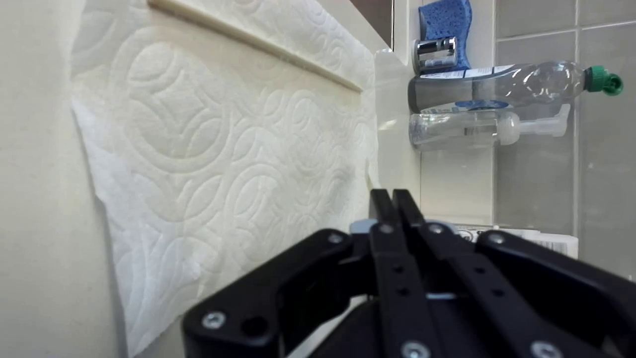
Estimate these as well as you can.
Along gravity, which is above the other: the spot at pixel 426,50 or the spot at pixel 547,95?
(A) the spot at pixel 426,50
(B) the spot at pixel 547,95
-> (B) the spot at pixel 547,95
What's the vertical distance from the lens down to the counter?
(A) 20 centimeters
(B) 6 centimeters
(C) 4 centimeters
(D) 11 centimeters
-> (D) 11 centimeters
